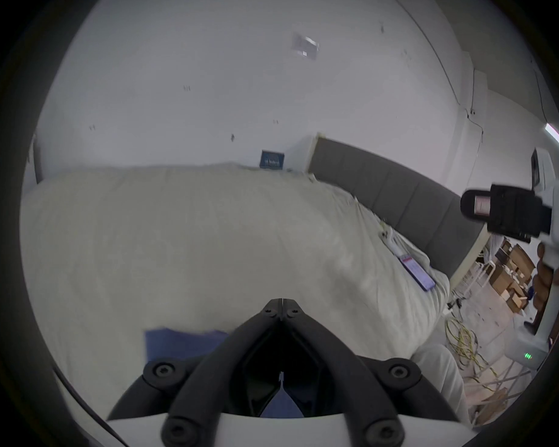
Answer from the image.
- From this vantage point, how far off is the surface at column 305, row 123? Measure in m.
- 1.128 m
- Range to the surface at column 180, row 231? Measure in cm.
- 38.5 cm
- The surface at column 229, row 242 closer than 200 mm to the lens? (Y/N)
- N
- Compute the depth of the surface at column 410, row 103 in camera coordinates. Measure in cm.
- 135.0 cm
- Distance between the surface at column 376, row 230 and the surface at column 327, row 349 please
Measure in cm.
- 70.1 cm
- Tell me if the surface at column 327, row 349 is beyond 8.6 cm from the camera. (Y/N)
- N
